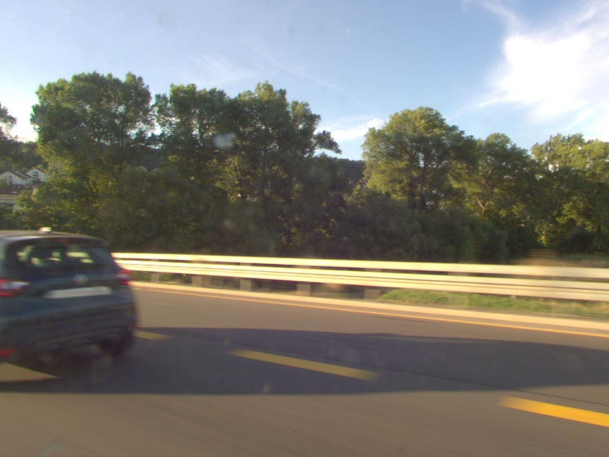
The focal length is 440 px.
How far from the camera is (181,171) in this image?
67.6m

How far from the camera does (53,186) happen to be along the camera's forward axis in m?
65.3

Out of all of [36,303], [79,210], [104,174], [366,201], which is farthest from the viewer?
[366,201]

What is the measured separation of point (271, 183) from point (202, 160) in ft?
38.2

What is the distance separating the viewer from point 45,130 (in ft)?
199

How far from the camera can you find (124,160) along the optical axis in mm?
65476

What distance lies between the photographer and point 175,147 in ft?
215

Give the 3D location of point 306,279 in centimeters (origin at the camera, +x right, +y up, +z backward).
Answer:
(6, -122, -1100)

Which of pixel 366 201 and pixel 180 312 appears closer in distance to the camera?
pixel 180 312

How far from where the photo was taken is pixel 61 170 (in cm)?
7097

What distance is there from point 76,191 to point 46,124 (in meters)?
9.21

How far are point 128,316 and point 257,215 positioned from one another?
58.2 m

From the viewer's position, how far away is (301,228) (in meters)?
79.2

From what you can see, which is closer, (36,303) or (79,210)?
(36,303)

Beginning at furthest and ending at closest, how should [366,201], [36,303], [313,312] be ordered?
[366,201], [313,312], [36,303]

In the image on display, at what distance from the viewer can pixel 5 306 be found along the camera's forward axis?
4.20 meters

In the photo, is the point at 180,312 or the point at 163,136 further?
the point at 163,136

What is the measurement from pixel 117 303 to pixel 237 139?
2948 inches

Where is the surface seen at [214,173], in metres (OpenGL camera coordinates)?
(-13.70, 8.10, -68.37)

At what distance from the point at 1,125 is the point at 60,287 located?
69740 millimetres

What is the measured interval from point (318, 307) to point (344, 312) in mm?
846

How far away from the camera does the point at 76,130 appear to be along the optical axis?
59.7 metres

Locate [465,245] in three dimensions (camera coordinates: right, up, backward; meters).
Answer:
(27.82, -2.76, -74.93)
